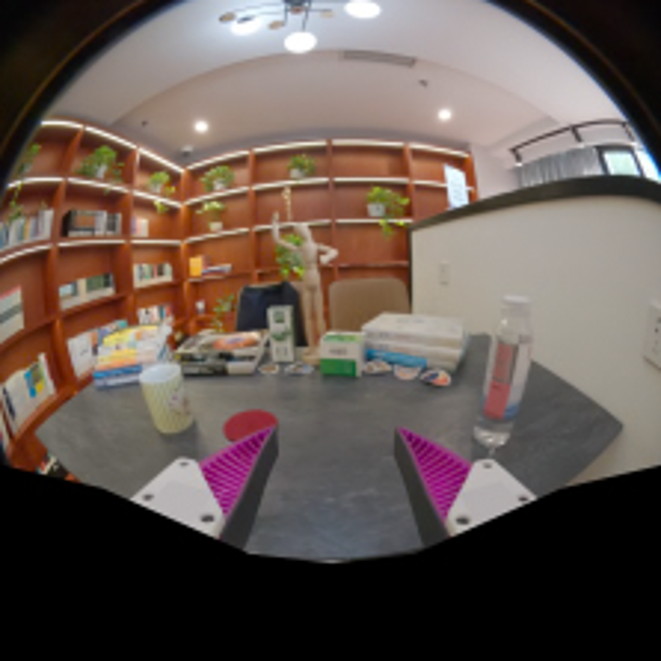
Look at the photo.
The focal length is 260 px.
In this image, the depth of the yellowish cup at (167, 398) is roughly 28.8 centimeters.
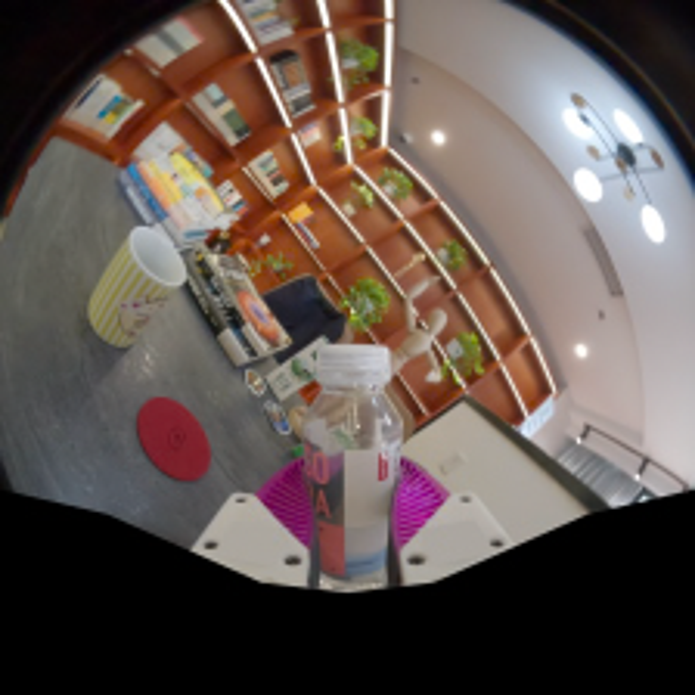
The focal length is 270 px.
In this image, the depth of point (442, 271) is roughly 225.8 centimeters.
